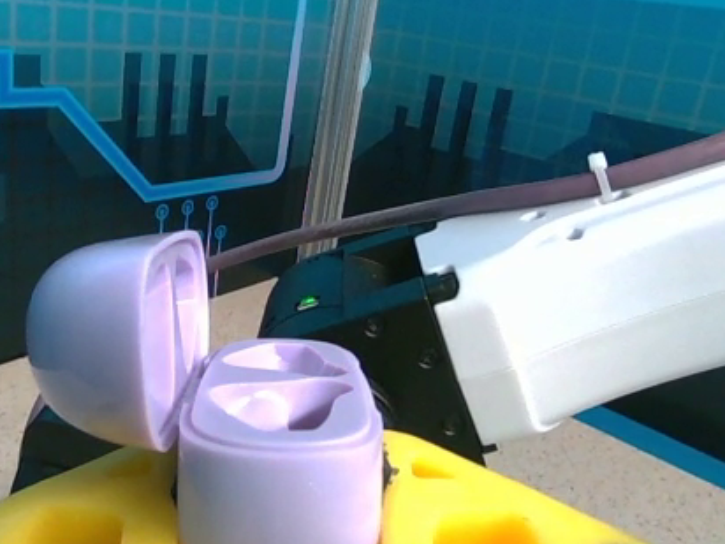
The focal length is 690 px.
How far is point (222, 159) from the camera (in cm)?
79.7
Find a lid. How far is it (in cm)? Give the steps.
Location: (117, 326)
Edge pixels: (117, 242), (117, 442)
Size in the image = 442 - 242 = 200 px
Real size ≈ 2.0 cm
Depth = focal length * real size / size in the image = 690 * 2.0 / 200 = 6.9 cm
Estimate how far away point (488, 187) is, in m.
0.786
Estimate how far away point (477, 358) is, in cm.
18.3
